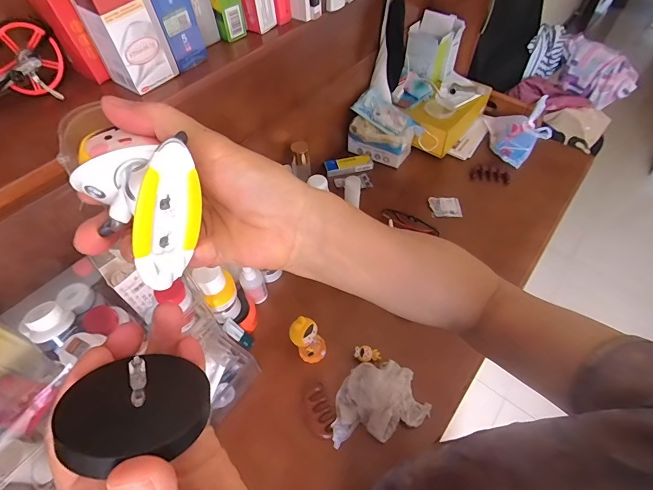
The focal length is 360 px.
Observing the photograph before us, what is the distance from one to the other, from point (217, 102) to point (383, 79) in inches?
18.64

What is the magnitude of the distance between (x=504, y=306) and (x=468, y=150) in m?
0.818

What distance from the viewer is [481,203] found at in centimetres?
90.7

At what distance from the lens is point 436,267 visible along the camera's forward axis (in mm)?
284

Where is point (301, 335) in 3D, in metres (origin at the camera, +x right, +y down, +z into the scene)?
(-0.044, 0.157, 0.622)

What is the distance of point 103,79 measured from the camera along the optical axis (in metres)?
0.391

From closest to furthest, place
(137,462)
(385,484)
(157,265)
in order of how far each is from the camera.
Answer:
(137,462) → (157,265) → (385,484)

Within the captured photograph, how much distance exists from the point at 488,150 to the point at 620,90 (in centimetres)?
79.3

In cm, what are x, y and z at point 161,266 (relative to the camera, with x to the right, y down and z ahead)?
(-7.5, 1.0, 16.3)

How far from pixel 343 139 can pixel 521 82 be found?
878 millimetres

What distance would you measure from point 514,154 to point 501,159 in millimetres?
33

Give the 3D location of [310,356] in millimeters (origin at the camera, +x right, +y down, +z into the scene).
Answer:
(-31, 208, 666)

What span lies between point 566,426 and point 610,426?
2.5cm

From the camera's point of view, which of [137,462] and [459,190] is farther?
[459,190]

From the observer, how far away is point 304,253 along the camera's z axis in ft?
0.698

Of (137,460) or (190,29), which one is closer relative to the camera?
(137,460)

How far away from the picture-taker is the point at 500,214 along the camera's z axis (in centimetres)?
89.1

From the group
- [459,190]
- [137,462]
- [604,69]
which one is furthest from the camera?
[604,69]

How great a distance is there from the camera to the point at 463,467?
0.948 ft

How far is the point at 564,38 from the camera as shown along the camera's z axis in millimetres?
1369

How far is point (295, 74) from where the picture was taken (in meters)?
0.704

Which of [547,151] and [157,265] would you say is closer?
[157,265]

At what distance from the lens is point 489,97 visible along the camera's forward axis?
1065 millimetres
